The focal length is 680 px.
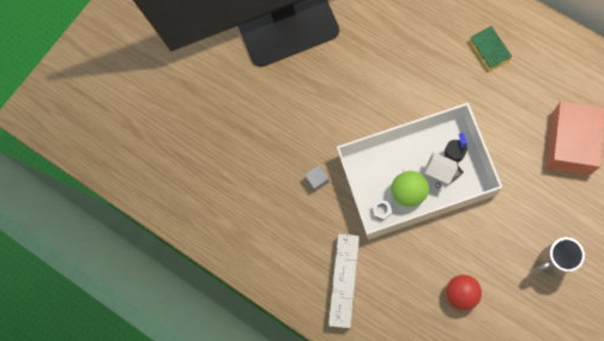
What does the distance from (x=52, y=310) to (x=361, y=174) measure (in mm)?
1320

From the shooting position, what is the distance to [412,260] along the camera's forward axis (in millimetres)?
1457

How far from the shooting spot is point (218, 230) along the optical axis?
1.526m

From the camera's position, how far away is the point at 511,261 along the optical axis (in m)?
1.429

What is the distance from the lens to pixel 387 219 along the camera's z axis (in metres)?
1.482

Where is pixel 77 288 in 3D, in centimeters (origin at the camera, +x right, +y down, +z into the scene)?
(-73.2, 38.9, 233.3)

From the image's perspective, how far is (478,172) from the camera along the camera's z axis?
58.34 inches

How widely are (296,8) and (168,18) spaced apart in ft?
1.091

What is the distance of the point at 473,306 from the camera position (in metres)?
1.371

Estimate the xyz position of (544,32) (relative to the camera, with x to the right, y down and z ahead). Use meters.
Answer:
(0.566, -0.322, 1.546)

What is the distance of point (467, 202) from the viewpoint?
1.440m

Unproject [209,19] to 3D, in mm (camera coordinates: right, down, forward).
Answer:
(-197, -324, 1488)

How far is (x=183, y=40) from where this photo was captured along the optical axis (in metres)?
1.531

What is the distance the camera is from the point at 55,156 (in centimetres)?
161.5
